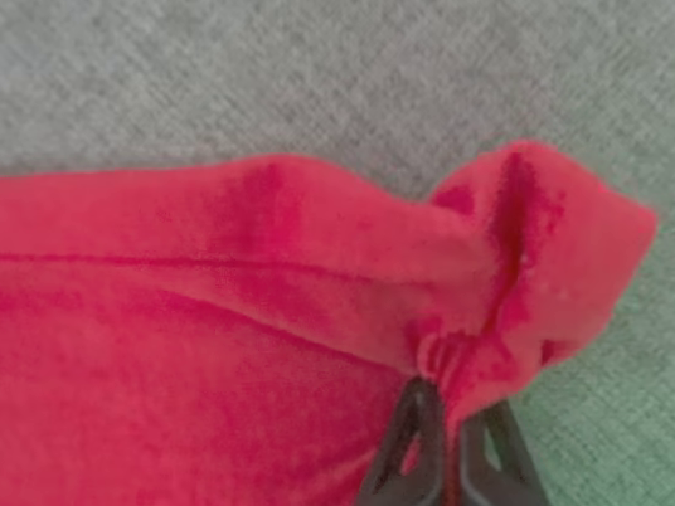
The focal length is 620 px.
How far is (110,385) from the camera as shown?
103 mm

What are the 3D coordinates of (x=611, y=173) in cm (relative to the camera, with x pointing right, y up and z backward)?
(4.4, 1.3, -9.7)

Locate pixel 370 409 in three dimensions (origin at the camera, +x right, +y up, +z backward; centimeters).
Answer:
(0.5, -2.4, -9.6)

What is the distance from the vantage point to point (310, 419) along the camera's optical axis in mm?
97

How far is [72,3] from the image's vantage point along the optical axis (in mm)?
104

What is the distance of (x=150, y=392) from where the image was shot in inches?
4.02

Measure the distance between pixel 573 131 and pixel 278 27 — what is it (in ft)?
0.162

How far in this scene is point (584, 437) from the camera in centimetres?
9.7

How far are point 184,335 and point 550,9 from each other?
0.254 ft

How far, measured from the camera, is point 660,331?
9.6 cm

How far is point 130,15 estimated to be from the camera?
0.103m

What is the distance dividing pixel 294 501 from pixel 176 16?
77 millimetres

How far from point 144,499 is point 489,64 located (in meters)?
0.087

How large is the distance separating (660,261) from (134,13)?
92 mm

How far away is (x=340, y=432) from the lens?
96mm

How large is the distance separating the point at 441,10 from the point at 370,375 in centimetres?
5.8

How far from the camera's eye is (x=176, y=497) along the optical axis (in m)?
0.099

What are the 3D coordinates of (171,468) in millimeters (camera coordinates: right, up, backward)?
(-25, -34, -100)
